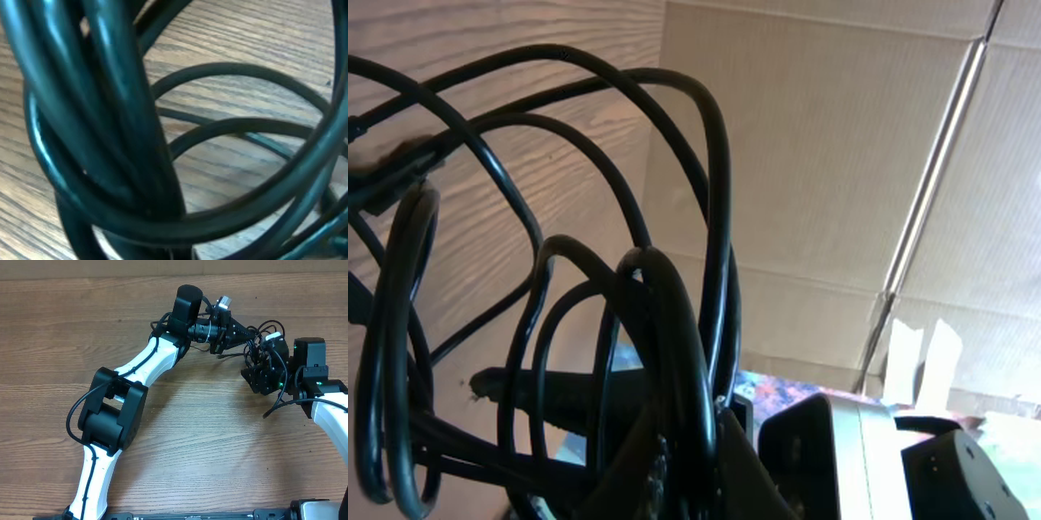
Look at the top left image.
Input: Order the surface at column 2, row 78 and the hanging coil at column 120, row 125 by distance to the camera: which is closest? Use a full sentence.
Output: Of the surface at column 2, row 78 and the hanging coil at column 120, row 125, nearest the camera position is the hanging coil at column 120, row 125.
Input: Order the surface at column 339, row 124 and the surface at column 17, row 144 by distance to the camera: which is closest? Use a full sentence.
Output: Of the surface at column 339, row 124 and the surface at column 17, row 144, nearest the camera position is the surface at column 339, row 124.
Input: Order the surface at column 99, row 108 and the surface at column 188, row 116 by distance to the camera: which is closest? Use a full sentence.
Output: Of the surface at column 99, row 108 and the surface at column 188, row 116, nearest the camera position is the surface at column 99, row 108.
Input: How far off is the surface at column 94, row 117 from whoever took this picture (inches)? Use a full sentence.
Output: The surface at column 94, row 117 lies at roughly 2.4 inches from the camera.
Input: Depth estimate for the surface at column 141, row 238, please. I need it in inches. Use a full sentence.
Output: The depth of the surface at column 141, row 238 is 2.7 inches.
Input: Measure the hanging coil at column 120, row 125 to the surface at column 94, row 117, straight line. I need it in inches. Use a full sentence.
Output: The segment joining the hanging coil at column 120, row 125 and the surface at column 94, row 117 has a length of 0.2 inches.
